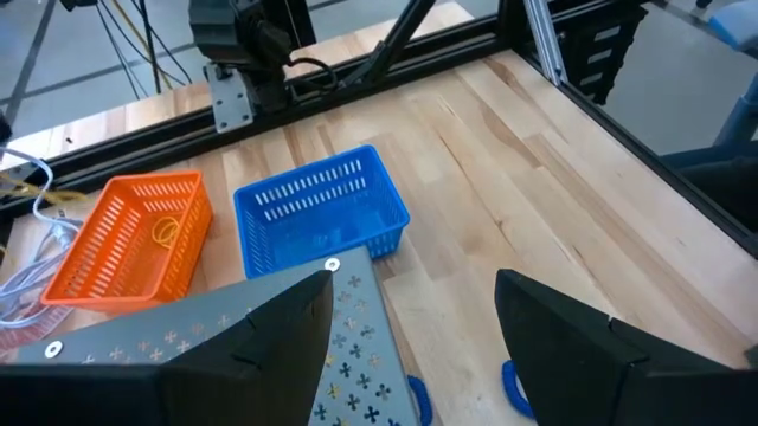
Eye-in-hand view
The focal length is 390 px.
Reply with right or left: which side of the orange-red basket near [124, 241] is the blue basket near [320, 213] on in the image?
right
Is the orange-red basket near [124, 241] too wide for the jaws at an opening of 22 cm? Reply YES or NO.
NO
